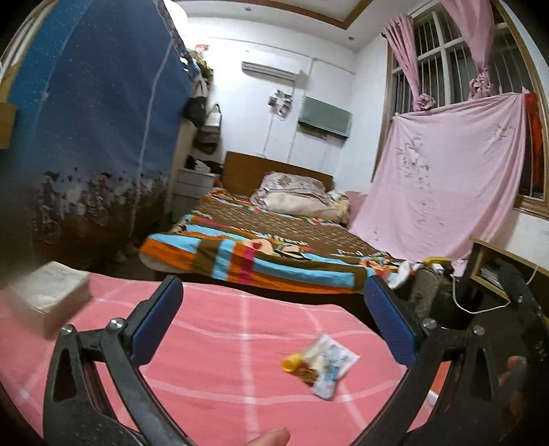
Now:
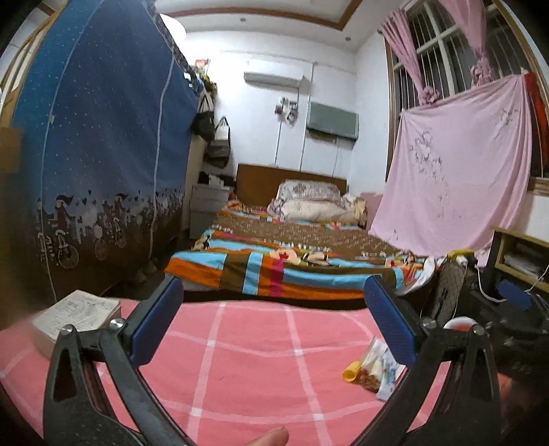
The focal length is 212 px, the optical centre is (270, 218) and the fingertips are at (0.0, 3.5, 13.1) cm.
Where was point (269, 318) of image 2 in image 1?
[223, 302]
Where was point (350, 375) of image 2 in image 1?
[288, 365]
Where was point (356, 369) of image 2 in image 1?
[296, 360]
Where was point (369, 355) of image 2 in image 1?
[313, 349]
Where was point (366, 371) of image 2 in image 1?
[307, 364]
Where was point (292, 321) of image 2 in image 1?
[245, 307]
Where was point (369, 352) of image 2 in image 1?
[314, 346]
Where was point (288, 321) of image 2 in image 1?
[241, 306]
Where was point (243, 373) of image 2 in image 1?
[186, 348]
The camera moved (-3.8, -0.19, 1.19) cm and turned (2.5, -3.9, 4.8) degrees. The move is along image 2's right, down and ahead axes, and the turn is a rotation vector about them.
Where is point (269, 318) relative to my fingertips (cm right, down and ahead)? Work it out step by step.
Same point in image 1: (223, 302)
Lens distortion: too large to triangulate
Estimated depth ≈ 28.5 cm
Right of the camera ≈ -0.2 cm
Down from the camera ≈ 14.6 cm
Offset = (right, down, depth) - fingertips = (-0.2, 14.6, 28.5) - (0.0, 3.5, 13.1) = (-0.2, 11.1, 15.4) cm
Between the fingers? no
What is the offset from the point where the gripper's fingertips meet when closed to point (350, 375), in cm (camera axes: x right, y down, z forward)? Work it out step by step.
Same point in image 1: (288, 365)
Lens distortion: too large to triangulate
Estimated depth ≈ 16.2 cm
Right of the camera ≈ 8.2 cm
Down from the camera ≈ 16.2 cm
Offset = (right, down, depth) - fingertips = (8.2, 16.2, 16.2) - (0.0, 3.5, 13.1) = (8.2, 12.7, 3.1) cm
Between the fingers? no
